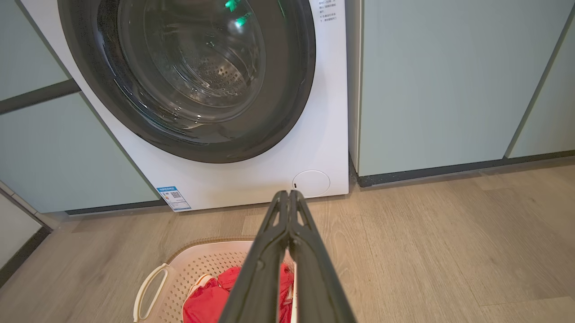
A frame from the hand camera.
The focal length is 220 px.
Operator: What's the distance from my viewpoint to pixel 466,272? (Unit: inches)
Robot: Measured from the camera, pixel 466,272 is 19.0 inches away.
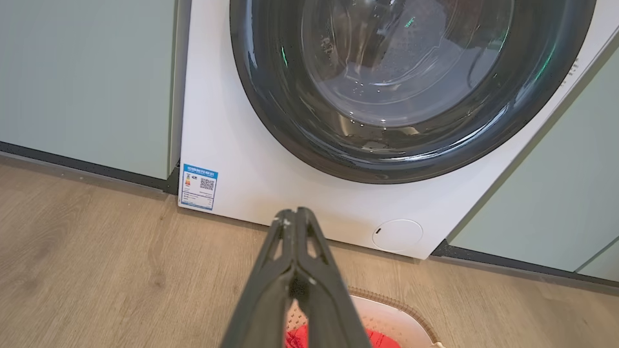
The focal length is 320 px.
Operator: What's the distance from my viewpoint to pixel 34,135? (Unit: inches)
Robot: Measured from the camera, pixel 34,135 is 22.6 inches away.
